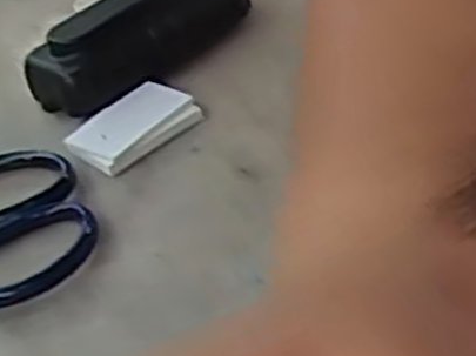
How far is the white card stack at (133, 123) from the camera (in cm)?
37.1
